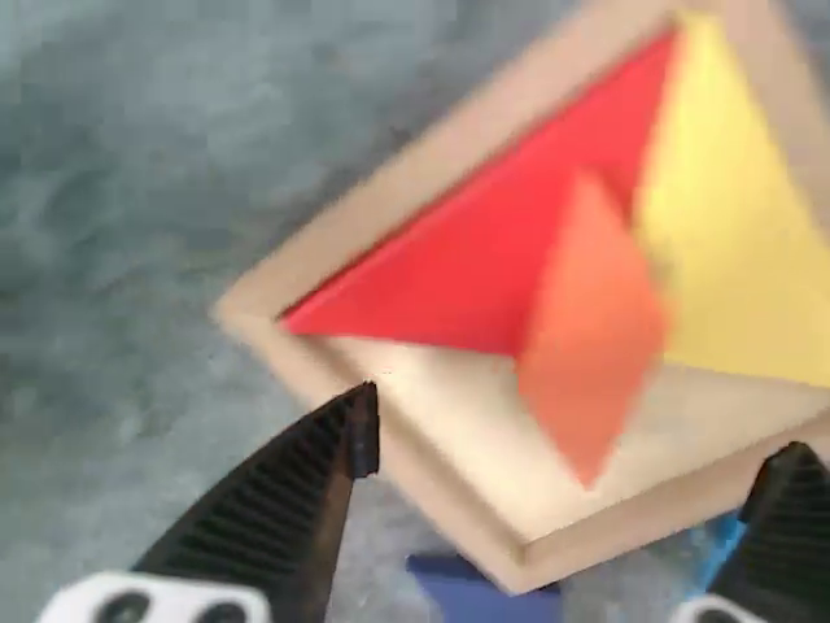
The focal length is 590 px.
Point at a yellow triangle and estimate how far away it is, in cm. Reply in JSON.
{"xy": [730, 236], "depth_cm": 11.3}
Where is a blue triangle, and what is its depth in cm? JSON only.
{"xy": [464, 596], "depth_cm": 17.6}
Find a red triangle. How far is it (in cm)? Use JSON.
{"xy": [450, 282], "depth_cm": 12.0}
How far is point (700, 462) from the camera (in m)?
0.152
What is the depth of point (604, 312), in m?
0.117
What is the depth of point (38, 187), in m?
0.128
